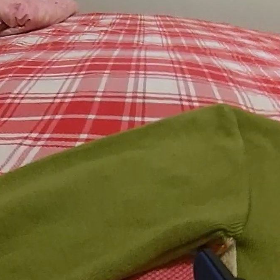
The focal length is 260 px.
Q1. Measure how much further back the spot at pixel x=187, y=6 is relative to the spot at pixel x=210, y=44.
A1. The spot at pixel x=187, y=6 is 110.6 centimeters farther back.

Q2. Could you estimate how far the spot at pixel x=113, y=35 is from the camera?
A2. Its depth is about 65.0 centimeters.

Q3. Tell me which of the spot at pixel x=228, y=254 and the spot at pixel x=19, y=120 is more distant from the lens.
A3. The farther one is the spot at pixel x=19, y=120.

